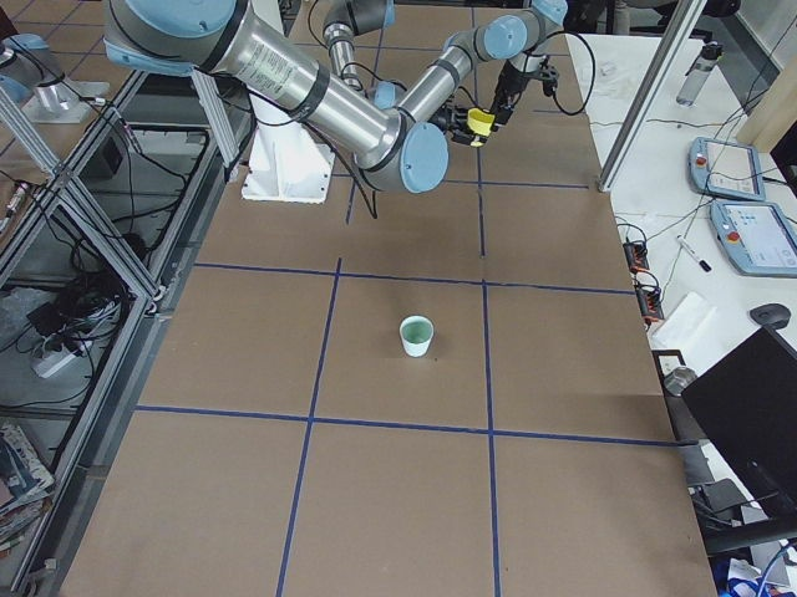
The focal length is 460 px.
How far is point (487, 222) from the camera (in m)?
1.366
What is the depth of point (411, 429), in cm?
100.6
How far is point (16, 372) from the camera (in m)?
1.869
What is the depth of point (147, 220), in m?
2.340
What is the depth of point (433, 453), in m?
0.982
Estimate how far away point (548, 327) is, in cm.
115.8
